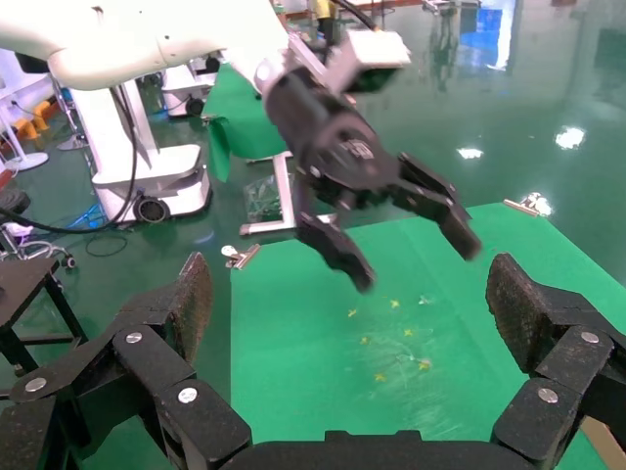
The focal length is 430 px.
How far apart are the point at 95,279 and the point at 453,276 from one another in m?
1.620

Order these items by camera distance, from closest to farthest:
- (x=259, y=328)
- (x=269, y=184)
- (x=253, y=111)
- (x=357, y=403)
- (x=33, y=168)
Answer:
(x=357, y=403) < (x=259, y=328) < (x=253, y=111) < (x=269, y=184) < (x=33, y=168)

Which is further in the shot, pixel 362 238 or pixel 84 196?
pixel 84 196

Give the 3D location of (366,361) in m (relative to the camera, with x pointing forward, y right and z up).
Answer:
(0.554, 0.070, -0.165)

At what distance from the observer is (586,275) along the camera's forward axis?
0.672m

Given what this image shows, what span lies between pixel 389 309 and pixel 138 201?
5.762 ft

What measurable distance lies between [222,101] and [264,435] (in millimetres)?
1554

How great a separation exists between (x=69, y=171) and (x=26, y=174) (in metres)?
0.282

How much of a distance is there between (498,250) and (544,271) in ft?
0.274

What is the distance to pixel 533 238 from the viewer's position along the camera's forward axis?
0.765 metres

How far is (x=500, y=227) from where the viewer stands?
0.802 meters

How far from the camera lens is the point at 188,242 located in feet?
6.651

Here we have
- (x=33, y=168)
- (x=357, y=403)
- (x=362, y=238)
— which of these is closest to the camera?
(x=357, y=403)

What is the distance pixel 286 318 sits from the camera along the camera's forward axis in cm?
62.8

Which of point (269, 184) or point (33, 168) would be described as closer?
point (269, 184)

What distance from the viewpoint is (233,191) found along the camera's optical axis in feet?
8.021

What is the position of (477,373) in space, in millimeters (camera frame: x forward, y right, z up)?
(529, 207, -174)

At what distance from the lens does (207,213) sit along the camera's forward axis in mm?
2243

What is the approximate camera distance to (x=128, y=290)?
1.753m

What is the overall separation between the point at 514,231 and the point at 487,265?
12.9 cm

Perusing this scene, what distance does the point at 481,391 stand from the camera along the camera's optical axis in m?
0.507

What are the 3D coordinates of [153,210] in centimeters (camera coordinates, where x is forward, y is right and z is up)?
(211.4, -78.7, 12.3)

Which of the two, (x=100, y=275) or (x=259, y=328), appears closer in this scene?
(x=259, y=328)
